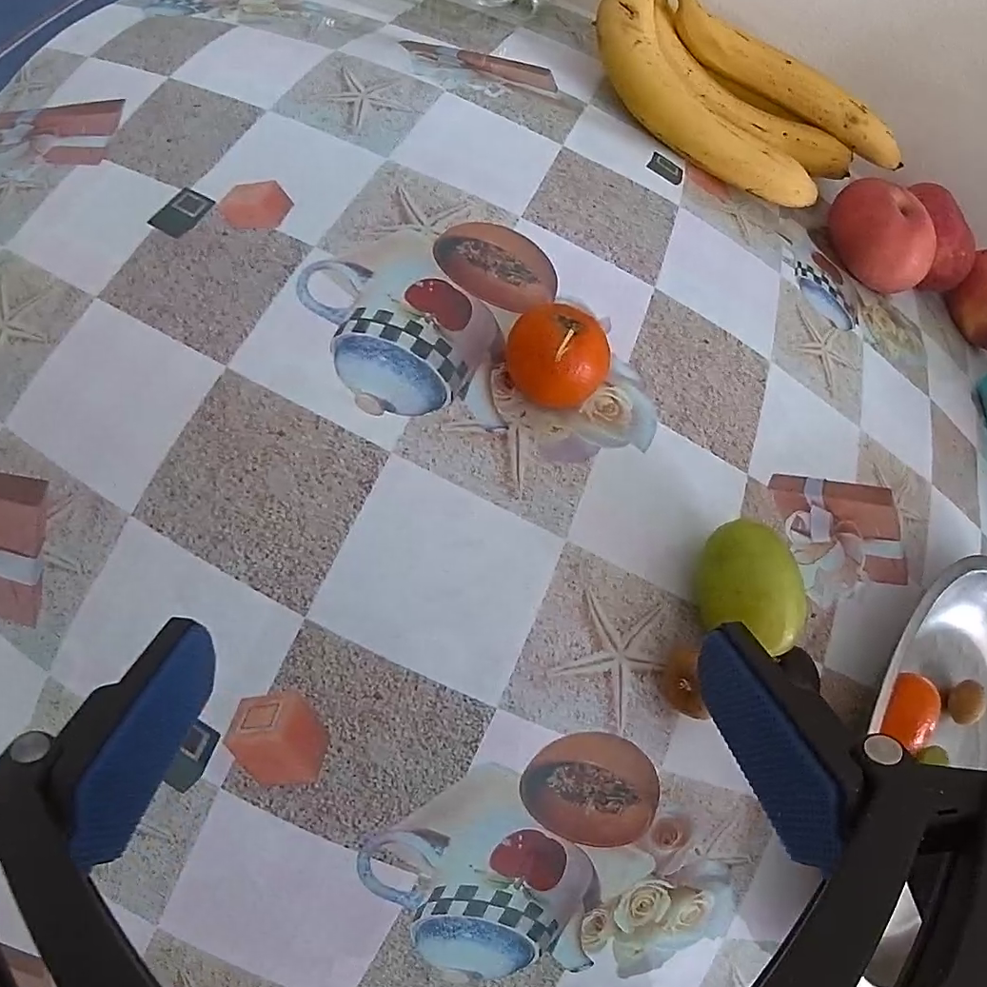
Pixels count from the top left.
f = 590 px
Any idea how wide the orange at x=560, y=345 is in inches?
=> 1.4 inches
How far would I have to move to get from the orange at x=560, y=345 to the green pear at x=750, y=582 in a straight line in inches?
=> 3.9 inches
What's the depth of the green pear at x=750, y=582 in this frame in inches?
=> 6.7 inches
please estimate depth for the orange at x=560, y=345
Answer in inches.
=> 7.4 inches
